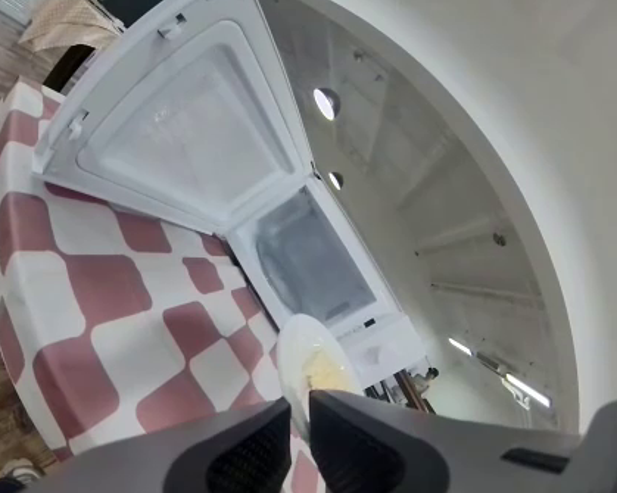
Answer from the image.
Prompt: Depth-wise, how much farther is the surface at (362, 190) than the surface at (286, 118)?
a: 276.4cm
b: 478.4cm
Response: b

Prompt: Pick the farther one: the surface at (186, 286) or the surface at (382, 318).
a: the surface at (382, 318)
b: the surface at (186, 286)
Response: a

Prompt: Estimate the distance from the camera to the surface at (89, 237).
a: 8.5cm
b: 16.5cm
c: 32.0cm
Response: b

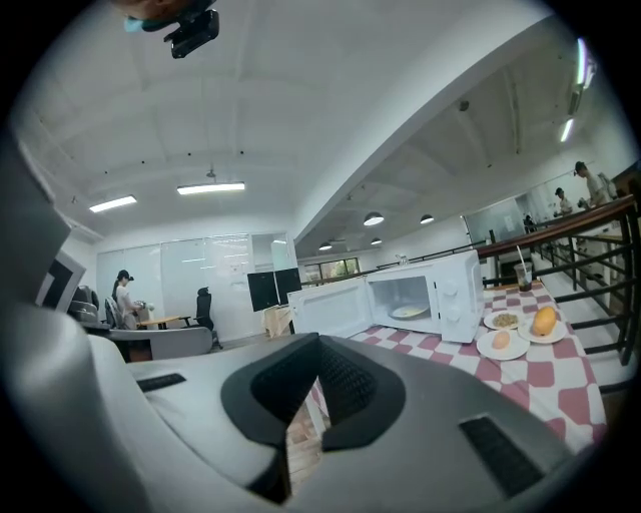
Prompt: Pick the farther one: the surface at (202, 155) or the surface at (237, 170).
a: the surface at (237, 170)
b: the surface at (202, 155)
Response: a

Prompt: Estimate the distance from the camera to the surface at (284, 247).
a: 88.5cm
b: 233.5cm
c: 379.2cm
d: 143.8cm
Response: c

